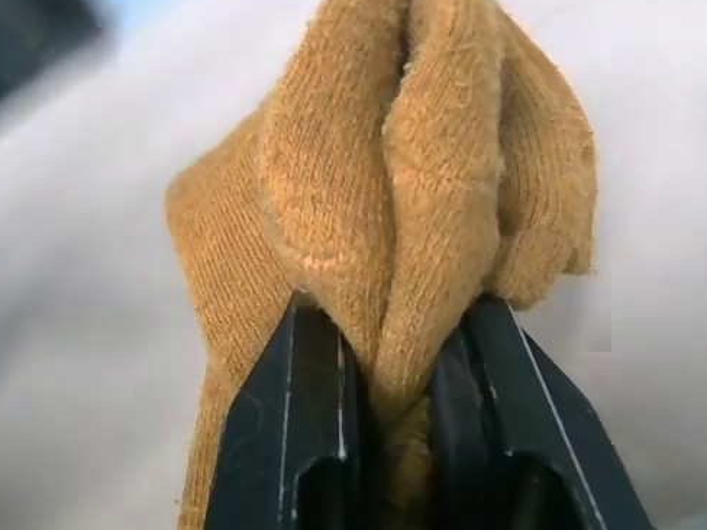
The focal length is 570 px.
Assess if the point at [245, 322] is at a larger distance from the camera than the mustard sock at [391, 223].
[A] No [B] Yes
B
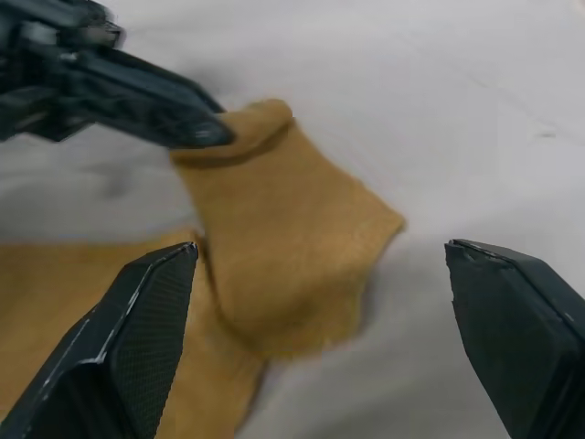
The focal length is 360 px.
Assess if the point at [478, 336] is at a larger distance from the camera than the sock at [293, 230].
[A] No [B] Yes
A
